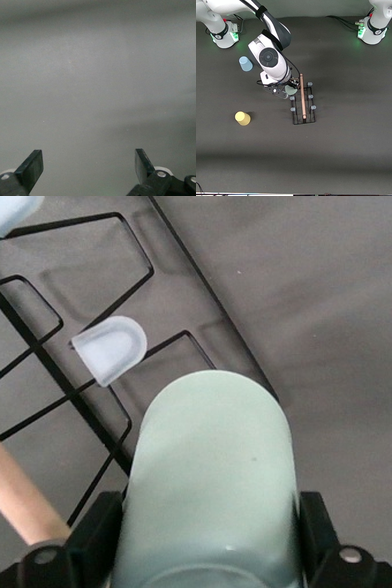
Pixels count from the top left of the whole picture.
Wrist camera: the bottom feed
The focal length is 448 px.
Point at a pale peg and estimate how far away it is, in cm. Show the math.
Pixel: (111, 347)
Edge pixels: (85, 365), (140, 326)
Apparent size = √((140 − 85)² + (365 − 326)²) = 67 px
True size ≈ 2.5 cm
Distance = focal length × true size / apparent size = 448 × 2.5 / 67 = 16.7 cm
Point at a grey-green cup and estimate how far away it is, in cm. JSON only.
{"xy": [206, 497], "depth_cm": 12.8}
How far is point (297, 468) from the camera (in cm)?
35.0
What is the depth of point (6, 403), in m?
0.34
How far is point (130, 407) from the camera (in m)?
0.34
